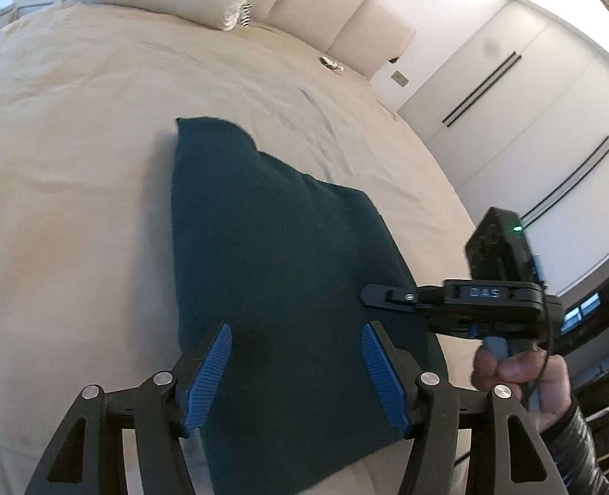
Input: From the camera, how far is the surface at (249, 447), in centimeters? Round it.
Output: 11 cm or so.
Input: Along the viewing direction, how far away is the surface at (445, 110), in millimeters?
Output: 1934 mm.
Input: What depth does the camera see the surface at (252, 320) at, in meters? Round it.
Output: I'd estimate 0.15 m.
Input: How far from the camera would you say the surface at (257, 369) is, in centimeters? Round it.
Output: I'd estimate 14 cm.
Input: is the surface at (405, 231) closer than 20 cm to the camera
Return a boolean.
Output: False
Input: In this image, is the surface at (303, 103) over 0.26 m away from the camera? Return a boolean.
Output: True
